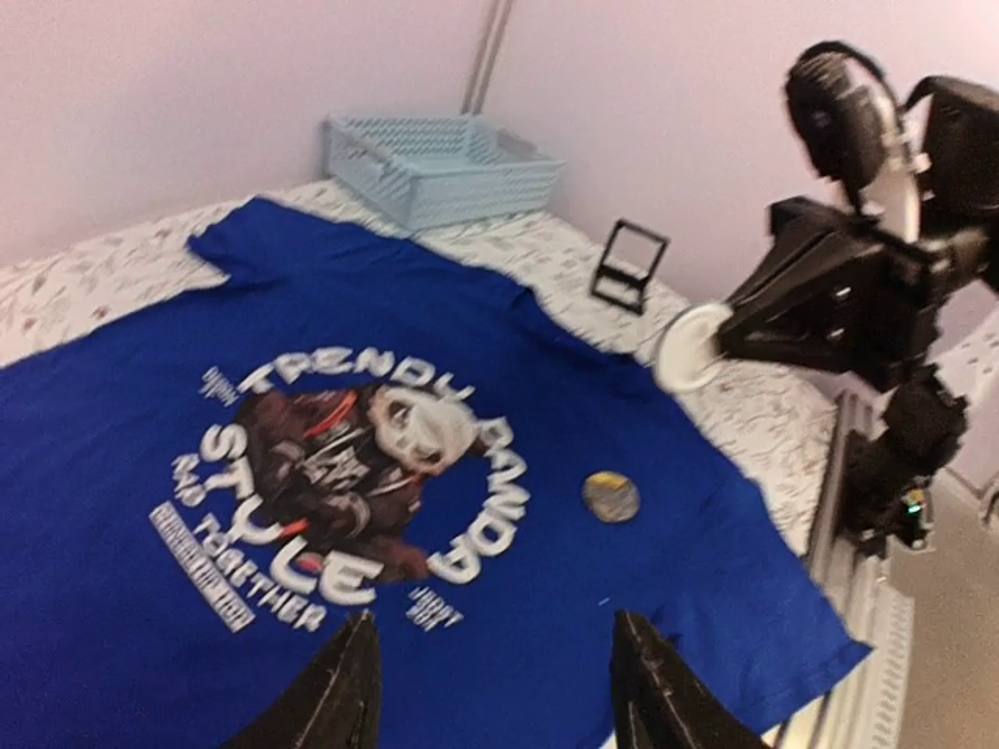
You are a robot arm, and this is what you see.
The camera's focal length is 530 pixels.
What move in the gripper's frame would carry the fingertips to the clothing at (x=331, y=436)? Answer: 11.3 centimeters to the left, 10.7 centimeters down, 23.5 centimeters forward
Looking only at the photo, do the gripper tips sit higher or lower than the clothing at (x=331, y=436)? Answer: lower
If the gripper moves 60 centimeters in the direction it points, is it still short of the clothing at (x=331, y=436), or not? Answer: no
